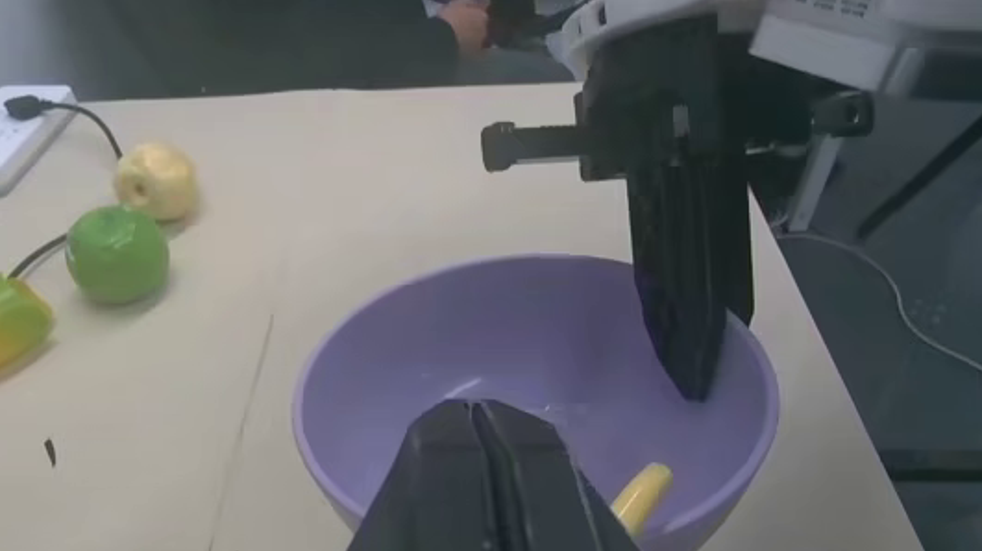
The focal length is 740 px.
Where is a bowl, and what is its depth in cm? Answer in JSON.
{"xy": [535, 365], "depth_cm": 26.8}
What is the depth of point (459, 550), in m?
0.063
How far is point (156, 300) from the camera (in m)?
0.536
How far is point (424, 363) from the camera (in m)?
0.269
